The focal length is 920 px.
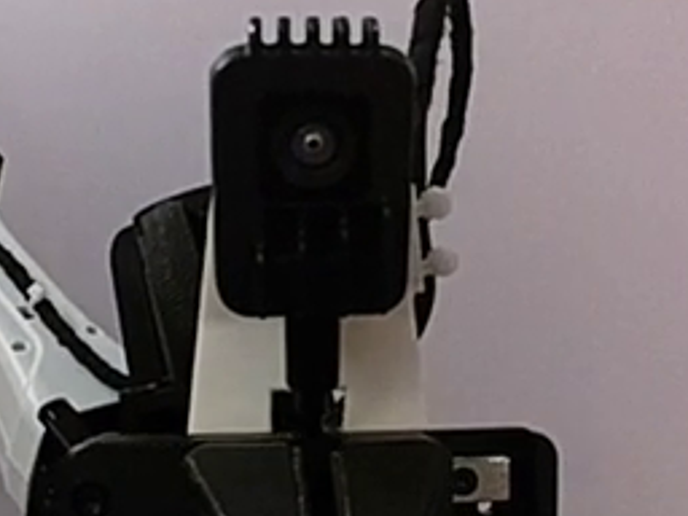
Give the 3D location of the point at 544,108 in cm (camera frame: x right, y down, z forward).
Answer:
(16.0, -12.1, 72.1)

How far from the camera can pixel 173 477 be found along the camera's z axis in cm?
15.8

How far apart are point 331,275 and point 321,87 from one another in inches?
1.31

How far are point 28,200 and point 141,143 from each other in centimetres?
10.0

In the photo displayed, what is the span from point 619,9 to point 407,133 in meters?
0.623

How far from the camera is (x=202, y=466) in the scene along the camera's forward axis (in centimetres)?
15.0

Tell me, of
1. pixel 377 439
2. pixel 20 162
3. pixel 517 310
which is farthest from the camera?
pixel 517 310

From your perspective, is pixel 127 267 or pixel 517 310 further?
pixel 517 310

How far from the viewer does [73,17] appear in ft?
2.206

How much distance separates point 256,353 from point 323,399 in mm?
16

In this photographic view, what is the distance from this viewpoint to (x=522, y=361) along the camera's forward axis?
0.753m

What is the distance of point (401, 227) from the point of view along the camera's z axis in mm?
162

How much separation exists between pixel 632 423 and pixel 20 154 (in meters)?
0.564

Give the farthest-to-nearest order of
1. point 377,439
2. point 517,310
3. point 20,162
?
point 517,310, point 20,162, point 377,439

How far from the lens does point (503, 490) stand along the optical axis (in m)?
0.180

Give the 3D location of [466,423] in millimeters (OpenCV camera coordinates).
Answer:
(103, 138, 756)

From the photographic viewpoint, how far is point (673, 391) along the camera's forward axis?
0.773 metres

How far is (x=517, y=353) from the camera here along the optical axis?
0.752 metres

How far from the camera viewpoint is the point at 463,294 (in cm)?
73.9

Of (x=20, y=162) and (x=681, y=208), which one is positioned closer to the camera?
(x=20, y=162)

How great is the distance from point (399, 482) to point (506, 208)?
1.964 feet

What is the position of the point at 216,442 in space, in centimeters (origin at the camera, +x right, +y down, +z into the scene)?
(-2.3, 3.2, 15.9)
